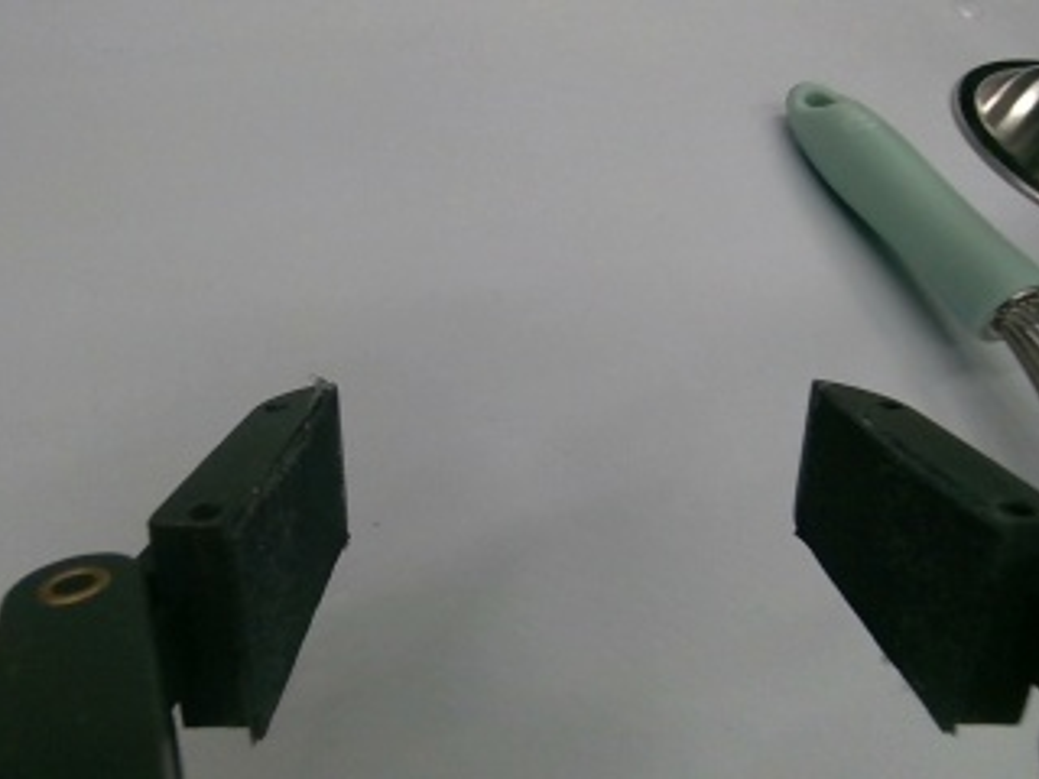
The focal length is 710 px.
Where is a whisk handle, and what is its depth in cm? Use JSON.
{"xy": [965, 264], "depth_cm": 19.0}
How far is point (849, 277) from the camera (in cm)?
21.5
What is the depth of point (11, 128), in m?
0.212
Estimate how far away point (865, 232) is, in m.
0.231
